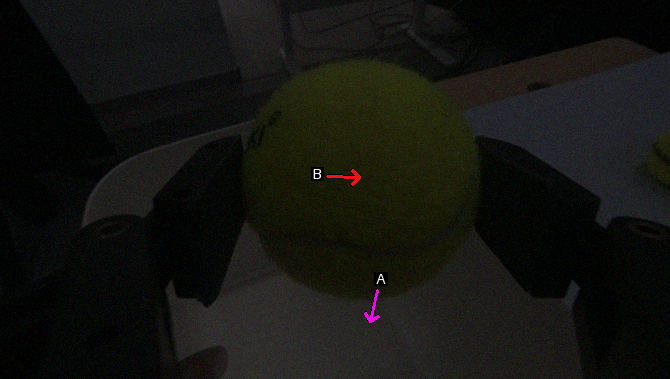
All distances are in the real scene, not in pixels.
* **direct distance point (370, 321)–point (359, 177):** 223 millimetres
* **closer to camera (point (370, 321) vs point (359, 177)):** point (359, 177)
